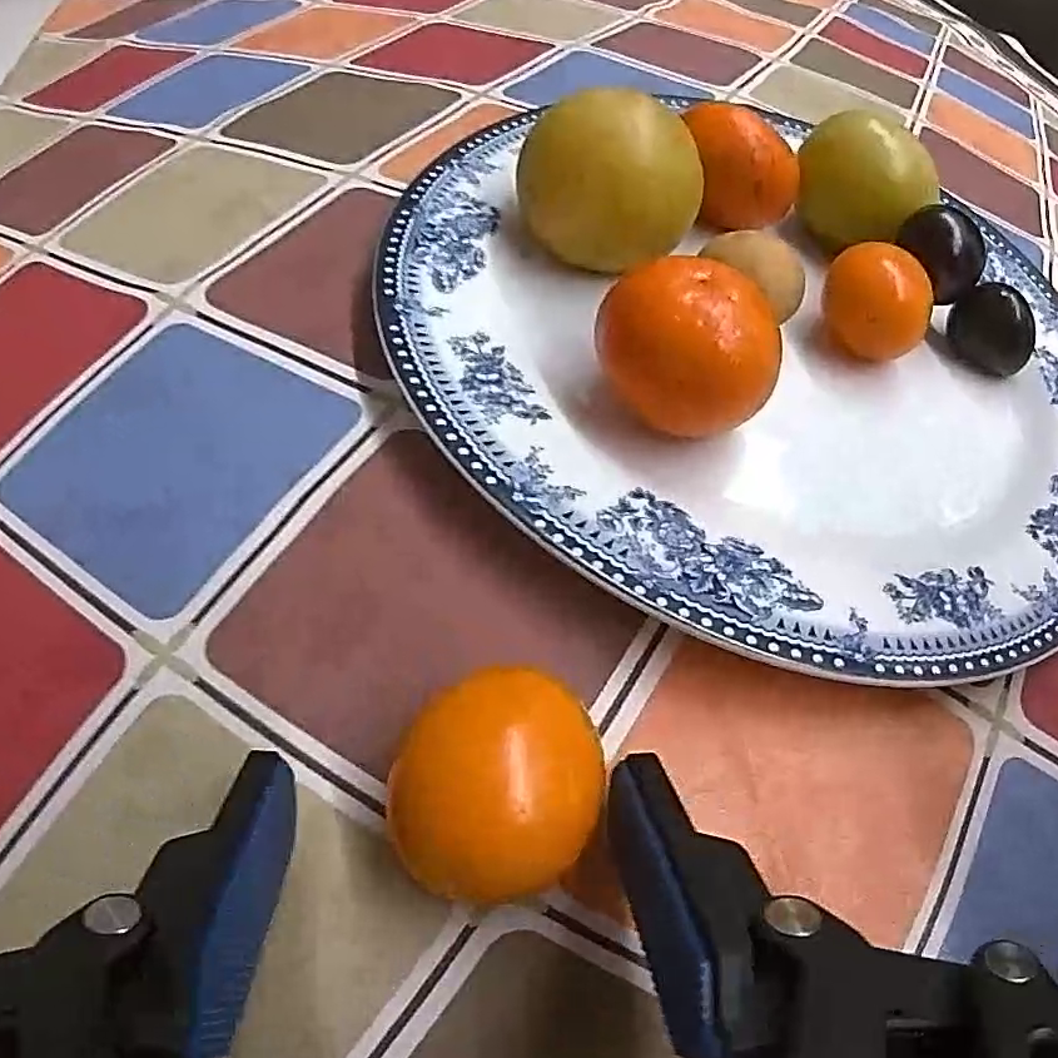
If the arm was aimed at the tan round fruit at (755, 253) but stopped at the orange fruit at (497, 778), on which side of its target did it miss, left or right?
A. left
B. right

A

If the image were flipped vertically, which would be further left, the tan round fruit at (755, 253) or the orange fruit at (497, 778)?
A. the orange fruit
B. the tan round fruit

A

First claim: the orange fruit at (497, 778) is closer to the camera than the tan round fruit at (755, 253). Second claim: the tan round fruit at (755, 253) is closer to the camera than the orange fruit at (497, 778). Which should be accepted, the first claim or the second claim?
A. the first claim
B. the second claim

A

